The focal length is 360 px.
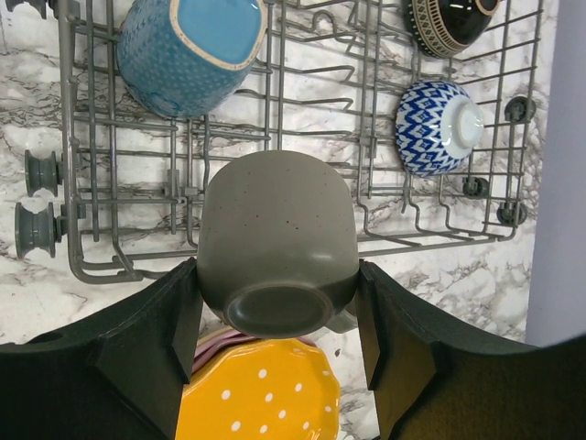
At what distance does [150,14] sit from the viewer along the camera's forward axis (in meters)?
0.186

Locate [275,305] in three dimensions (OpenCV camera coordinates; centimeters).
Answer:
(-0.7, 2.9, 12.6)

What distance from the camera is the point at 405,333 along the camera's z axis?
7.9cm

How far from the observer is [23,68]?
0.771 feet

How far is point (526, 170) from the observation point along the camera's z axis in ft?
1.971

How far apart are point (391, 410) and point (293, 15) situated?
345 mm

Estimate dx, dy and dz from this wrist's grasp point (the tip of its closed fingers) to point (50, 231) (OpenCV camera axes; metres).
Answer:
(-0.116, -0.015, 0.028)

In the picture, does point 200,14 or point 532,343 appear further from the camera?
point 532,343

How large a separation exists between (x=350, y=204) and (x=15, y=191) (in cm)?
23.4

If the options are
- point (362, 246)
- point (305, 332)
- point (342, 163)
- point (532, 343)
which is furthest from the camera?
point (532, 343)

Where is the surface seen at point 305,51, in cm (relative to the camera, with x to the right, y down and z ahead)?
(0.9, -16.7, 34.5)

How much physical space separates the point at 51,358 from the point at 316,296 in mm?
81

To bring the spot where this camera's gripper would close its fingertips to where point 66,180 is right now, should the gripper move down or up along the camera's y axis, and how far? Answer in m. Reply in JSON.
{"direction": "up", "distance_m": 0.041}

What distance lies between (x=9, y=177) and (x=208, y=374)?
192 millimetres

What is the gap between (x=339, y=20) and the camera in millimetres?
361

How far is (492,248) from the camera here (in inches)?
22.50

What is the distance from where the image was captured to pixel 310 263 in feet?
0.379

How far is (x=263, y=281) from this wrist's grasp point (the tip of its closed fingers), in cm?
3.5

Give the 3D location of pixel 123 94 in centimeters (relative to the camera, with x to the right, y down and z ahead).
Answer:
(-13.0, -9.7, 26.8)

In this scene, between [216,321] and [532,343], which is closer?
[216,321]

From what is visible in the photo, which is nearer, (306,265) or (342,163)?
(306,265)

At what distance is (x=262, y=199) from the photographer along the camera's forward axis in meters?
0.125

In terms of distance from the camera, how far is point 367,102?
1.294ft

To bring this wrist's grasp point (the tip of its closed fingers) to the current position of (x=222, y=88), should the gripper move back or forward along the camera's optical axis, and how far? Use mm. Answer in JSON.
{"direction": "forward", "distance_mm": 66}

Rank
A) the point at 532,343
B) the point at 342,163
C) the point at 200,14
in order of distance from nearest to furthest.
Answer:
the point at 200,14, the point at 342,163, the point at 532,343

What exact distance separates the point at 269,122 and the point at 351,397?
0.339 meters

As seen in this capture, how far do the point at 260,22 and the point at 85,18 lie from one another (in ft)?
0.461
